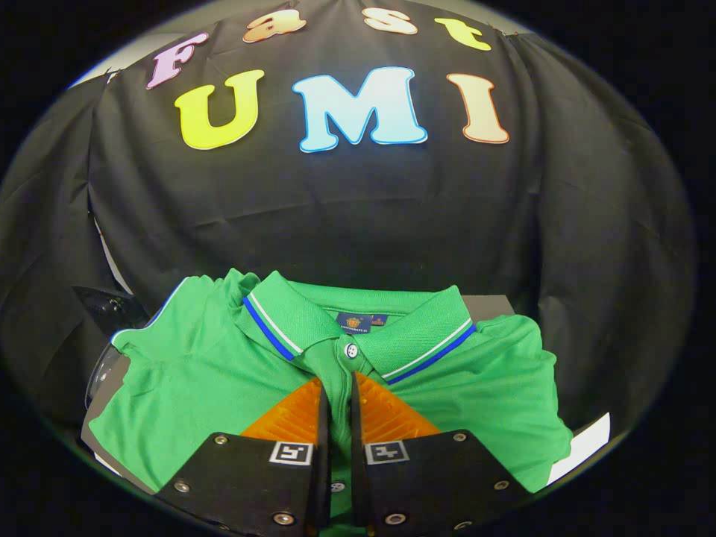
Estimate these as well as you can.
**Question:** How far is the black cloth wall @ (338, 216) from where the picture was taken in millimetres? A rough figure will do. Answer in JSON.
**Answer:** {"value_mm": 689}

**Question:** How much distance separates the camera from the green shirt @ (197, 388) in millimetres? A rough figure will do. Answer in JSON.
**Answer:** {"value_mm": 126}

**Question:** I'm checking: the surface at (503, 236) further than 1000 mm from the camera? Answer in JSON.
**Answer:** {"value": false}

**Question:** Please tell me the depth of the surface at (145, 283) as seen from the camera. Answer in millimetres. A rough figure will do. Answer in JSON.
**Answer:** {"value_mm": 699}

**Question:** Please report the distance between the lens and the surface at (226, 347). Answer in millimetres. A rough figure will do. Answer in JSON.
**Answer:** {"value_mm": 163}

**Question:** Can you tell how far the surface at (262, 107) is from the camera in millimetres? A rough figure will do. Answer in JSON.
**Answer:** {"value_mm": 528}

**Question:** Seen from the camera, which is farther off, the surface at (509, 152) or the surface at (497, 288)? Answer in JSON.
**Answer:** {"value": "surface at (497, 288)"}

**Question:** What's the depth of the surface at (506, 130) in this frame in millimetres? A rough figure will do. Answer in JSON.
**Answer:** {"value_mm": 510}

